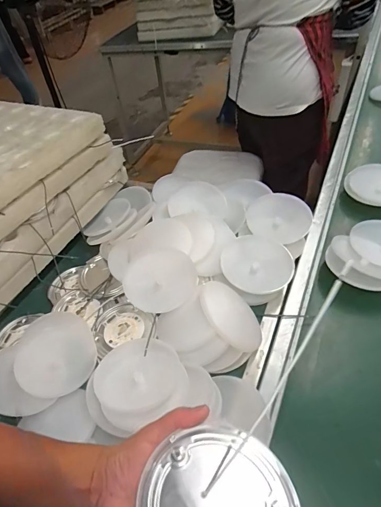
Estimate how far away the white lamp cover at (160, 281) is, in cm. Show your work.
Endpoints: (122, 281), (198, 281)
Physical size ≈ 11.5 cm
Apparent size = 198 − 122 = 76 px
Focal length ≈ 350 px
Distance from the camera = focal length × physical size / apparent size = 350 × 11.5 / 76 = 53.0 cm
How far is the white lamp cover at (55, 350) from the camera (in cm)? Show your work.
Endpoints: (55, 311), (55, 398)
Physical size ≈ 12.6 cm
Apparent size = 398 − 311 = 87 px
Distance from the camera = focal length × physical size / apparent size = 350 × 12.6 / 87 = 50.7 cm
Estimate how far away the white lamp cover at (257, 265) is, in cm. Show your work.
Endpoints: (220, 265), (294, 265)
Physical size ≈ 11.7 cm
Apparent size = 294 − 220 = 74 px
Distance from the camera = focal length × physical size / apparent size = 350 × 11.7 / 74 = 55.3 cm
